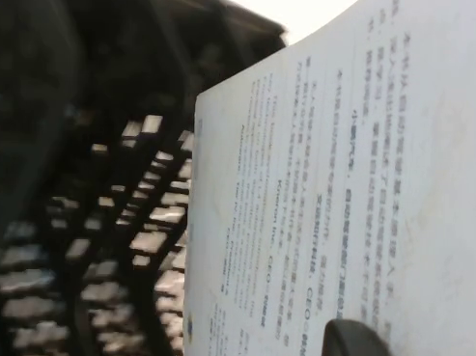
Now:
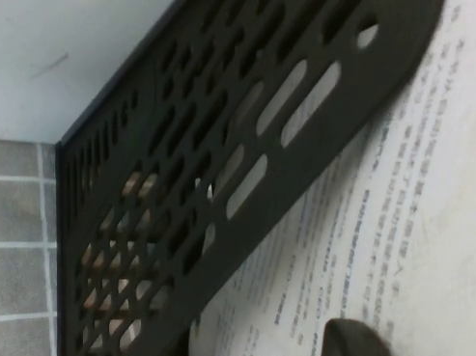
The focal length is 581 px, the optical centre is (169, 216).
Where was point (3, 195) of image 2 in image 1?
out of view
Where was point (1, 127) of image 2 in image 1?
out of view
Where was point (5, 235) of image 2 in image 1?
out of view
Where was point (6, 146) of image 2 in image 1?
out of view
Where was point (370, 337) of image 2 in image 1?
on the gripper
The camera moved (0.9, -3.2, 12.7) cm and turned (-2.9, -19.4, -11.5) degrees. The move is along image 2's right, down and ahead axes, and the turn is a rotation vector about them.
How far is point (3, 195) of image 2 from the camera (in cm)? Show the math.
In image 1: out of view, so can't triangulate
Depth by eye ≈ 36.3 cm
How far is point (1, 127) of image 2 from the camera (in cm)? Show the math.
In image 1: out of view, so can't triangulate
Depth by eye ≈ 35.6 cm
